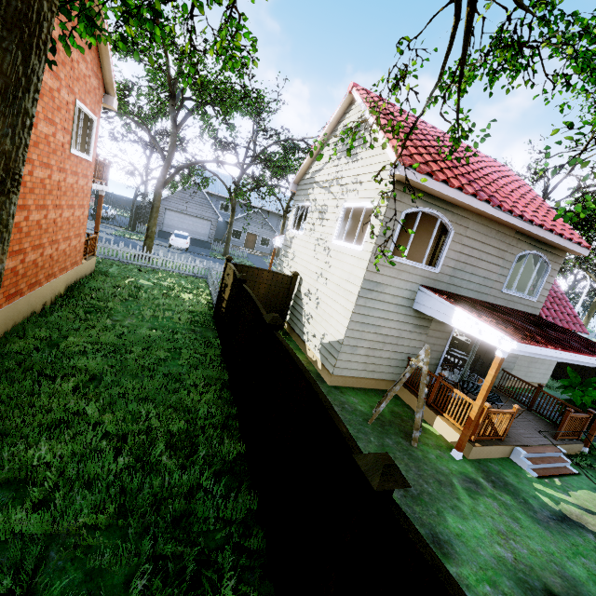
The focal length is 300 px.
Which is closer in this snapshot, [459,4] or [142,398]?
[459,4]

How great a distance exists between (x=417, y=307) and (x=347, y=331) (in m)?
2.30

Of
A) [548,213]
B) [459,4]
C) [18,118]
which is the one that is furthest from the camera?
[548,213]

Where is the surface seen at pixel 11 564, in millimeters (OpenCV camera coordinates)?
(-2932, 2731, 3051)

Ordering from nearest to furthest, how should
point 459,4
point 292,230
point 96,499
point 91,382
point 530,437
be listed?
point 96,499 → point 459,4 → point 91,382 → point 530,437 → point 292,230

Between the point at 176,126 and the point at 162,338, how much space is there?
15011 millimetres

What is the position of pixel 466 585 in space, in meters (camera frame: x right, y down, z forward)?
(2.38, 4.06, 4.21)

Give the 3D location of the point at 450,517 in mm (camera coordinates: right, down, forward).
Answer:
(2724, 3924, 5332)

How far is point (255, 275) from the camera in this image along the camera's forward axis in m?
11.8

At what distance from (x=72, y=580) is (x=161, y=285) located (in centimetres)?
1235

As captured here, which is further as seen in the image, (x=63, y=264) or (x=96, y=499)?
(x=63, y=264)

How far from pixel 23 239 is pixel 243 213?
113ft

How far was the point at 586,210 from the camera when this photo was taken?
788cm

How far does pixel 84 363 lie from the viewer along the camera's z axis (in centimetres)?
661

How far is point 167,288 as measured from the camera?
13922 mm

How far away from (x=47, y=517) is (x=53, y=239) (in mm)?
7608

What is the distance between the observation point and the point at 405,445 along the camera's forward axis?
23.2 ft

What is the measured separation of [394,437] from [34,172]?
10.4m

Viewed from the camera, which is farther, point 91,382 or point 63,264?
point 63,264

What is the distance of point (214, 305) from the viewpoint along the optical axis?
12898 mm

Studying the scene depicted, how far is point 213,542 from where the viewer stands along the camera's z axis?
12.6ft

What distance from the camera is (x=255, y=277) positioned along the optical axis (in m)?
11.9

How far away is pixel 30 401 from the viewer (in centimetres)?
509
